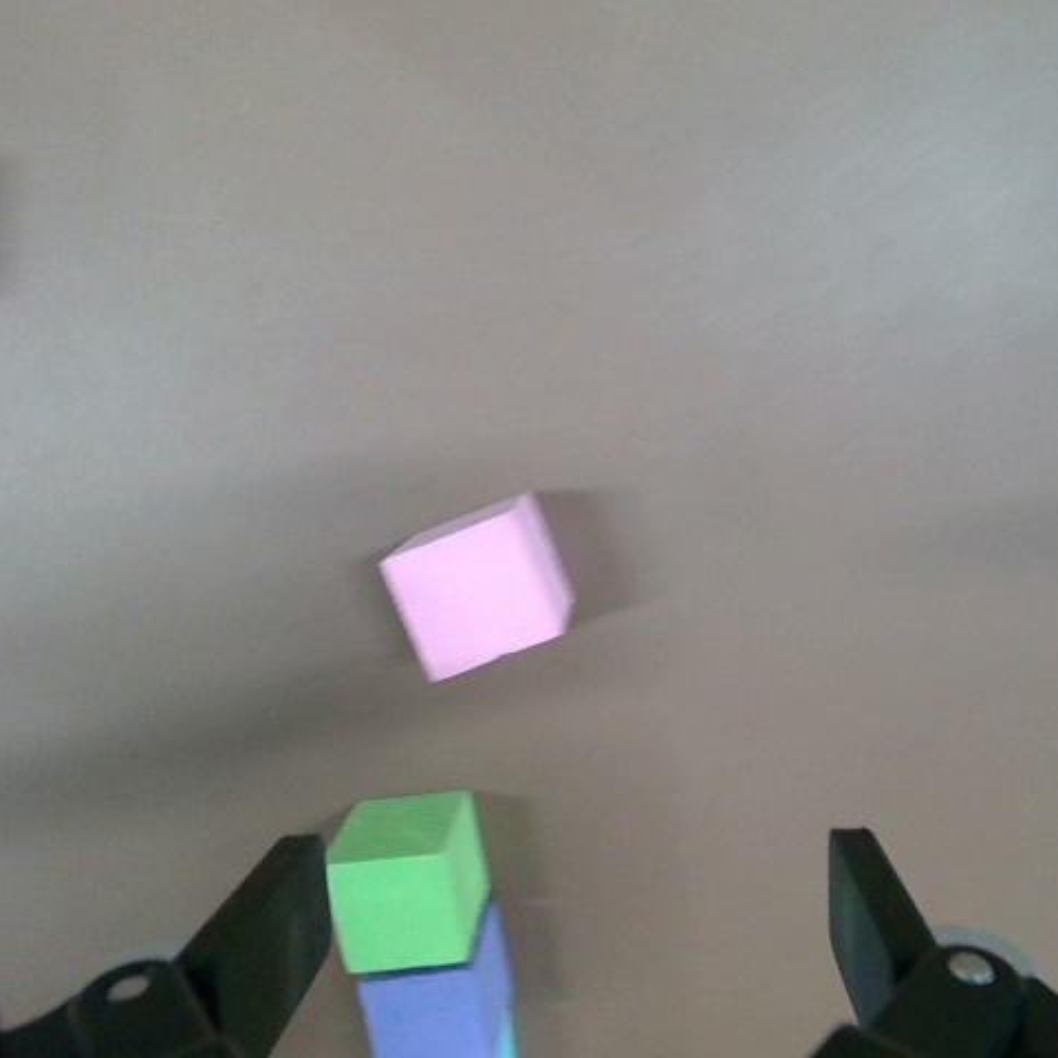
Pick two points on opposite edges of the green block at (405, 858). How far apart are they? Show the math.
Actual span: about 8.0 cm
Edges: (399, 799), (417, 966)
Span in the image = sqrt((417 - 399)^2 + (966 - 799)^2) = 168 px
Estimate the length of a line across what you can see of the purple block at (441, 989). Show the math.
Actual span: about 8.0 cm
Edges: (363, 1004), (510, 977)
Span in the image = sqrt((510 - 363)^2 + (1004 - 977)^2) = 149 px
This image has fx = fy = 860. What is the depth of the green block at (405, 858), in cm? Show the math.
Distance = focal length * actual span / span in the image = 860 * 8.0 / 168 = 41.0 cm
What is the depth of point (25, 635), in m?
0.439
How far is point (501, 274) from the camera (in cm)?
40.4
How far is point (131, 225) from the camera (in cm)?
40.0
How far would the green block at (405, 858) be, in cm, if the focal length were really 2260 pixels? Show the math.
Distance = focal length * actual span / span in the image = 2260 * 8.0 / 168 = 107.6 cm
